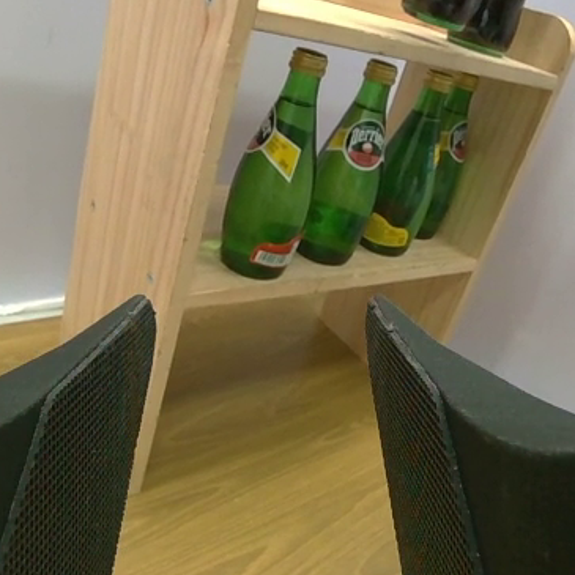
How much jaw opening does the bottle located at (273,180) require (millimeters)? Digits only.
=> 57
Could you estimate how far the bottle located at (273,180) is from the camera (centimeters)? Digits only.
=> 48.1
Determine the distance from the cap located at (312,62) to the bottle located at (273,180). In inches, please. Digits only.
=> 3.7
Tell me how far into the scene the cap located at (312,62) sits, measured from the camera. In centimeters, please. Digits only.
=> 46.1
